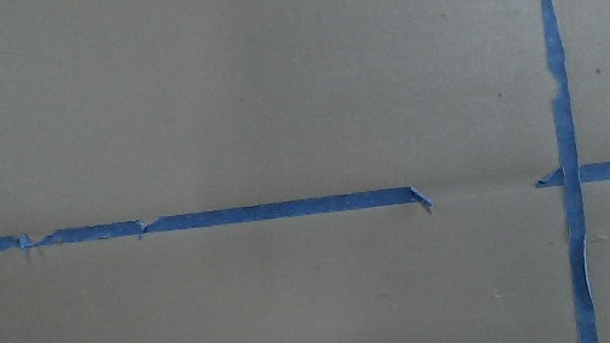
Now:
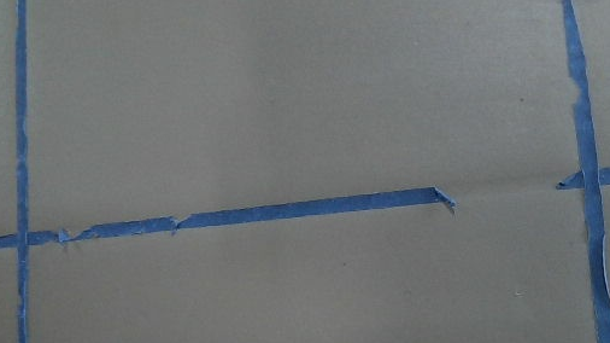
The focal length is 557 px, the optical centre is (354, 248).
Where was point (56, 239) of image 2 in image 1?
[18, 245]
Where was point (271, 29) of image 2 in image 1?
[240, 23]
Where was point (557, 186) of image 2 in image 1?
[537, 184]
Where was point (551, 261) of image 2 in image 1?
[531, 262]
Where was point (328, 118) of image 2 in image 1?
[300, 116]
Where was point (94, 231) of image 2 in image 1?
[58, 236]
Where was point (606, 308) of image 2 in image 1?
[588, 309]
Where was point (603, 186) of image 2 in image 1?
[583, 184]
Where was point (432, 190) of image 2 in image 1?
[408, 189]
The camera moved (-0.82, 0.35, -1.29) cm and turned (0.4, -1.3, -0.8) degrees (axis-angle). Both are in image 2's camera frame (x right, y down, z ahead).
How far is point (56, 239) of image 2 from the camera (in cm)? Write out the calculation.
In image 1: (18, 245)
Lens distortion: small
Corrected for the turn = (18, 245) rotated by (-0.4, 1.3, 0.8) degrees = (35, 244)
Parallax in x = 35 - 56 = -21 px
Pixels from centre = 35 - 354 = -319 px
Depth = (focal length * move right - pixels from centre * move ahead) / parallax = (557 * (-0.82) - (-319) * (-1.29)) / (-21) = (-456.74 - 411.51) / (-21) = -868.25 / (-21) = 41.3 cm
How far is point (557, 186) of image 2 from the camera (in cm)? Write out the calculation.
In image 1: (537, 184)
Lens distortion: small
Corrected for the turn = (537, 184) rotated by (-0.4, 1.3, 0.8) degrees = (552, 190)
Parallax in x = 552 - 557 = -5 px, too small to triangulate
Depth: about 32.8 cm
